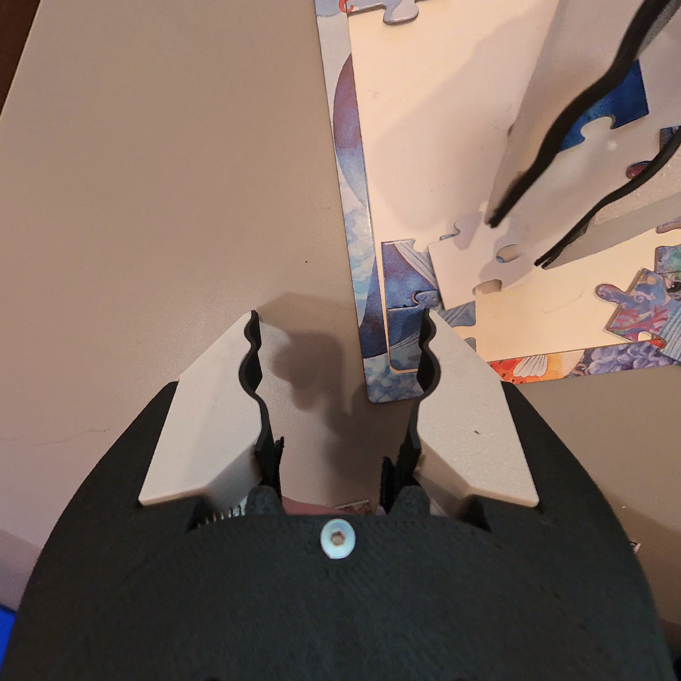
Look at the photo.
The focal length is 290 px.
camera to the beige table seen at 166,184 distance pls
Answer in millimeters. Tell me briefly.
The depth is 143 mm.
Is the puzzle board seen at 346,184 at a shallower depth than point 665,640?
Yep
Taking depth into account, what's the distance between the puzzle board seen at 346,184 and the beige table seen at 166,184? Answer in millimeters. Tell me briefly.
I'd say 90 mm.
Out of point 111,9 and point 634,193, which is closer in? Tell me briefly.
Point 634,193 is nearer.
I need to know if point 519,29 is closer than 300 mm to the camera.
Yep
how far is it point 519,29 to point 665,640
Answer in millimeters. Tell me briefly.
Roughly 366 mm in a straight line.
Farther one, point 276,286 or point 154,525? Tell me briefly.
Point 276,286.
